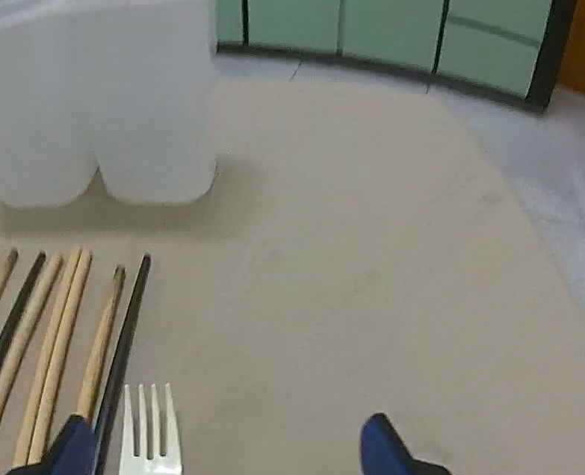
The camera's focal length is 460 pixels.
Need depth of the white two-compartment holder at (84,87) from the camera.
roughly 206 mm
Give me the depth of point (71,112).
roughly 217 mm
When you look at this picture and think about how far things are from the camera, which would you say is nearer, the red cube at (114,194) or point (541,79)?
I'd need a view that shows the red cube, and this one doesn't.
